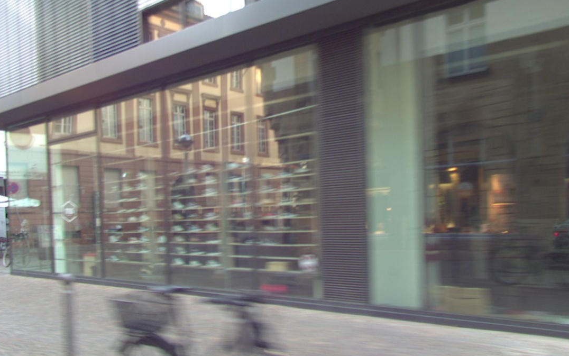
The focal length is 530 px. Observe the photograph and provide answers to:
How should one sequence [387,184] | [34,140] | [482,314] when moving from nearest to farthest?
[482,314], [387,184], [34,140]

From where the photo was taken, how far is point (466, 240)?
20.4 feet

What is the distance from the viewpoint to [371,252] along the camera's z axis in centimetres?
697

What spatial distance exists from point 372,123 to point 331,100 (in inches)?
24.6

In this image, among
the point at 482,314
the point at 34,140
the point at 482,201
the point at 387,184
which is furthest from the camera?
the point at 34,140

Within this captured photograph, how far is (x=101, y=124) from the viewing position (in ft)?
35.6

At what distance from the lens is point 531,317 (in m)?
6.00

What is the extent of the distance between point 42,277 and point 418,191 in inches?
360

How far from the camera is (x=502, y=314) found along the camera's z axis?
621 centimetres

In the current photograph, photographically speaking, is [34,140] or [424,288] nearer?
[424,288]

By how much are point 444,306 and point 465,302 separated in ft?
0.93

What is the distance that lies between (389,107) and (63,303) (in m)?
6.05

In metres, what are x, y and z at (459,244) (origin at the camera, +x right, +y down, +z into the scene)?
(2.02, 0.76, 6.31)

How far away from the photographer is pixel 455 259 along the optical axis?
20.5ft

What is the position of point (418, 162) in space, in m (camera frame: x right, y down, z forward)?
(1.71, -0.18, 7.07)

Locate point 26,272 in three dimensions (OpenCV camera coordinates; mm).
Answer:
(-6360, 2243, 12349)

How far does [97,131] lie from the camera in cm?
1067

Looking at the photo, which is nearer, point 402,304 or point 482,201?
point 402,304

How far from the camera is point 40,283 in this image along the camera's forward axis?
11.3 m

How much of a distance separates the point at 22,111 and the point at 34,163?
49.0 ft

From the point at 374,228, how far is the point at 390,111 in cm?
154

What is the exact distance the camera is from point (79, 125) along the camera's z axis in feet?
38.2

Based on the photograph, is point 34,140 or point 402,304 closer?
point 402,304
